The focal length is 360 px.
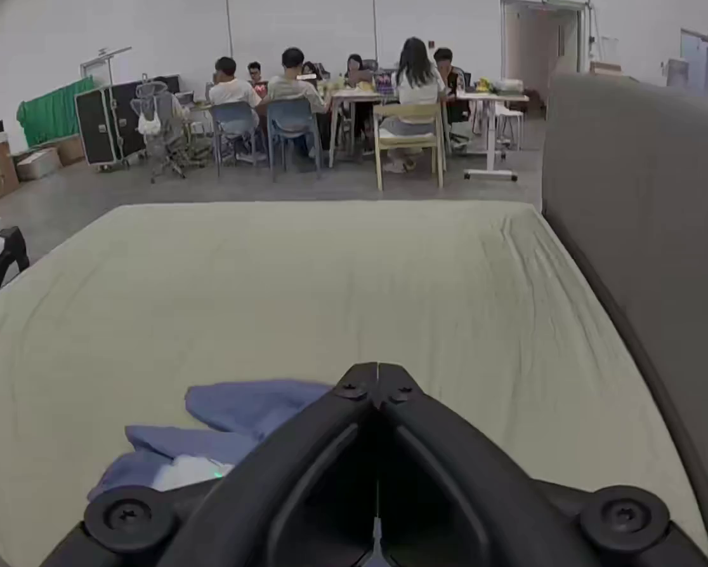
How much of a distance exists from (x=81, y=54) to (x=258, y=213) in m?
8.45

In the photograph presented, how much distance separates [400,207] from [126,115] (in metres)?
5.30

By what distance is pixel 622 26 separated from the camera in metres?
3.81

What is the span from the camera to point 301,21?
476.8 cm

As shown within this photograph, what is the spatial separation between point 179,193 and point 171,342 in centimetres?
309.9

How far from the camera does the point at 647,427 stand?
1.463 feet

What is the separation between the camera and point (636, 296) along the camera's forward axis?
57.3 centimetres

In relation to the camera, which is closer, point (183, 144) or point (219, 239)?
point (219, 239)

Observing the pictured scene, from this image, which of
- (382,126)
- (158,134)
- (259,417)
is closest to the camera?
(259,417)

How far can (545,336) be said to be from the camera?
2.228 feet

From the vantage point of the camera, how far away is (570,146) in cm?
86.4

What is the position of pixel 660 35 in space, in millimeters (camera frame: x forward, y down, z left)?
(3663, -4061, -5411)

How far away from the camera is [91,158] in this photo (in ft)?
14.55

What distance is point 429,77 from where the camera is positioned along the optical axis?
2.39 m

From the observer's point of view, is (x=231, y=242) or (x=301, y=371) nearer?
(x=301, y=371)

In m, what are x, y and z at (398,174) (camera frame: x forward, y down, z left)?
(3.293, -1.023, -0.417)

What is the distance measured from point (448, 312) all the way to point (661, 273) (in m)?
0.45

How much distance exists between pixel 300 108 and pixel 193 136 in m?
2.05

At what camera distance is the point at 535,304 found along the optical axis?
76.8 centimetres

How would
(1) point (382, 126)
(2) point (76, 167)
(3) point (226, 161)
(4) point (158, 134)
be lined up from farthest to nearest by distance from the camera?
(2) point (76, 167), (3) point (226, 161), (4) point (158, 134), (1) point (382, 126)

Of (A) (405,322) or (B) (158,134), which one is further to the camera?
(B) (158,134)

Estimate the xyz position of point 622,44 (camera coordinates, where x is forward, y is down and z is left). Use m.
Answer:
(3.979, -3.837, -4.567)

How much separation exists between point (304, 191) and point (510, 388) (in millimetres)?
2762
